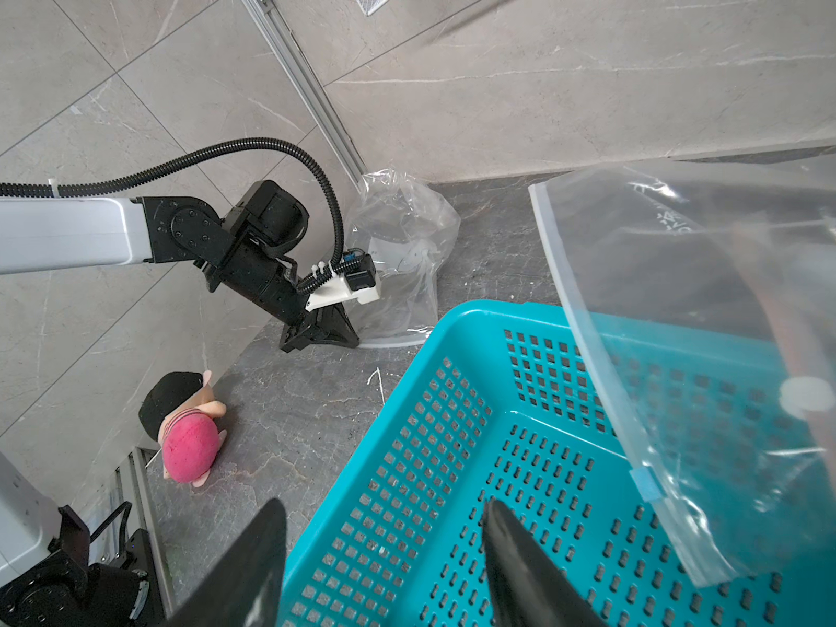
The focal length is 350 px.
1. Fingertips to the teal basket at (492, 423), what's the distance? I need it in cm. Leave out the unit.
25.1
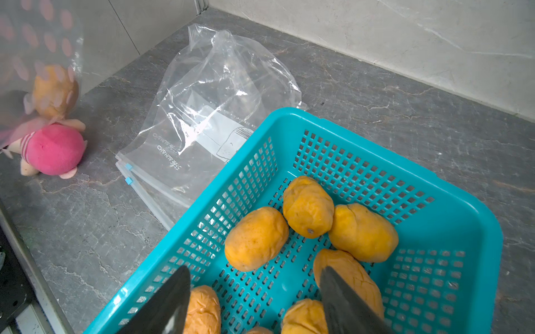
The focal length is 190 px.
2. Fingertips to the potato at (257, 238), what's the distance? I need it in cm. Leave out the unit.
13.9
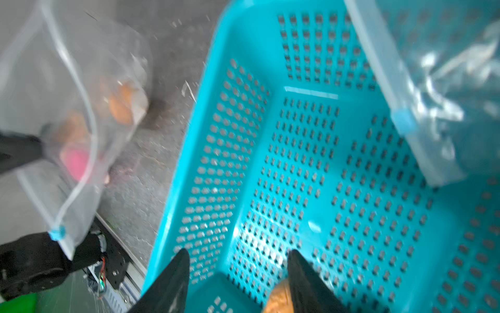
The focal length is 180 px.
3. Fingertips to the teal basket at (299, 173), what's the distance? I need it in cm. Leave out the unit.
14.4
